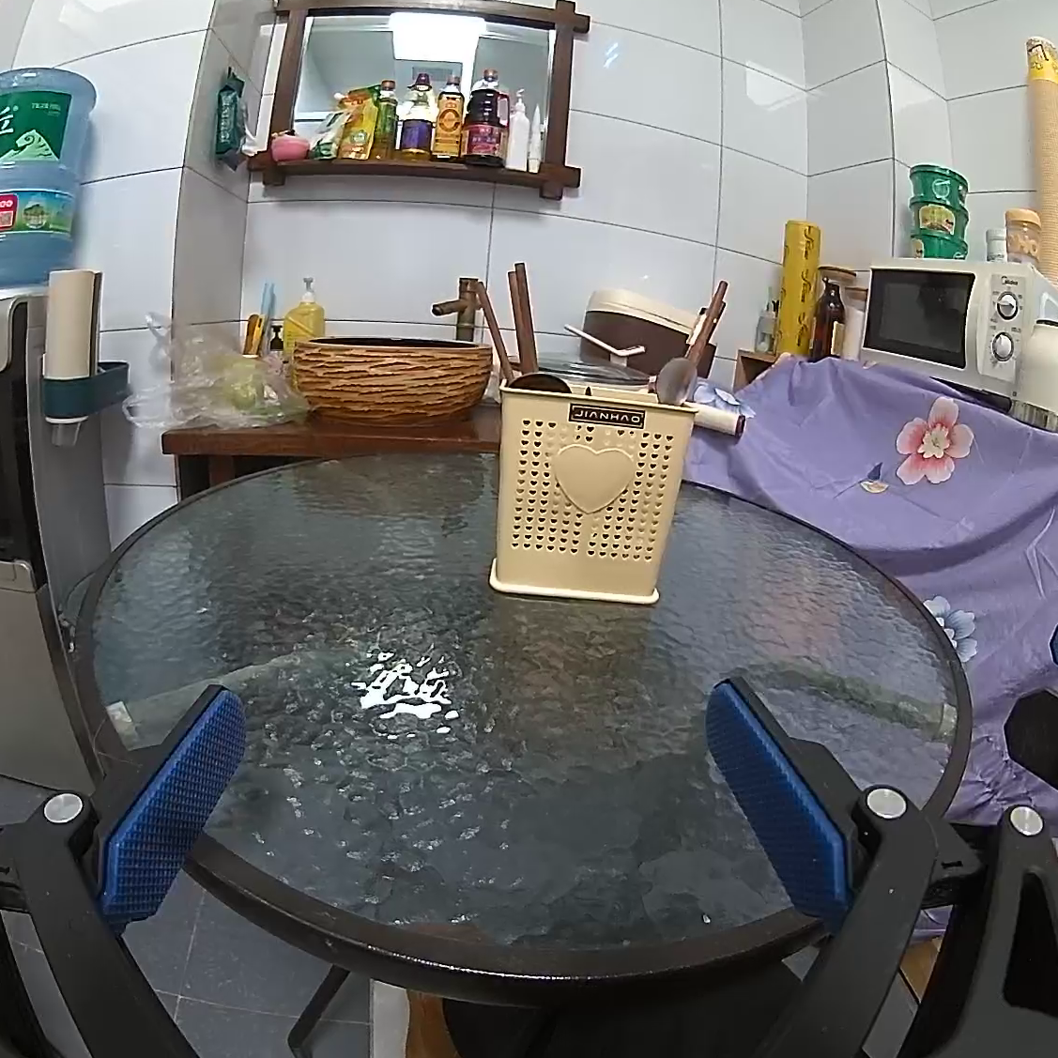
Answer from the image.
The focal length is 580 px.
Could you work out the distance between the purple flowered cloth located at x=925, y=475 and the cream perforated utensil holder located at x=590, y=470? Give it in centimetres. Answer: 72.5 centimetres
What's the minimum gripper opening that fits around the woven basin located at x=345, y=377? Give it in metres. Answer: 0.142 metres
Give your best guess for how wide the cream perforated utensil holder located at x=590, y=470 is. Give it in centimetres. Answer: 13.1 centimetres
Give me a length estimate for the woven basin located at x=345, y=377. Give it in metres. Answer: 0.360 metres
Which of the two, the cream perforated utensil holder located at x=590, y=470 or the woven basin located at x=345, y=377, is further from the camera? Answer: The woven basin
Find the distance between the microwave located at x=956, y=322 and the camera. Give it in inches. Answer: 29.4 inches
